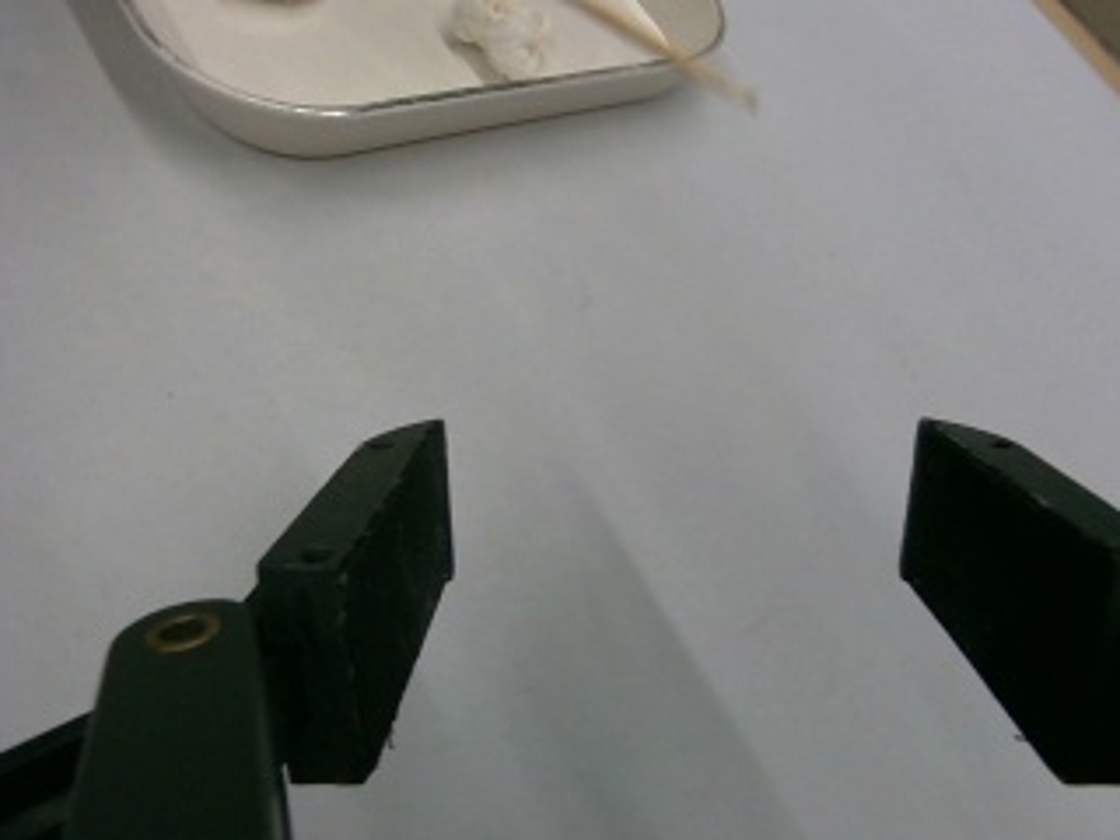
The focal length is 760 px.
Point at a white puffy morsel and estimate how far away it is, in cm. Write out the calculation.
Pixel: (523, 43)
Edge pixels: (460, 40), (547, 40)
Span in pixels = 547 - 460 = 87 px
Physical span ≈ 2.1 cm
Distance = focal length * physical span / span in pixels = 760 * 2.1 / 87 = 18.3 cm
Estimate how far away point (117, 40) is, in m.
0.158
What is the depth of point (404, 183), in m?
0.167
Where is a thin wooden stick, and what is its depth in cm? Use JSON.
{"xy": [642, 36], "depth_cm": 22.0}
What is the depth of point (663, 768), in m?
0.126
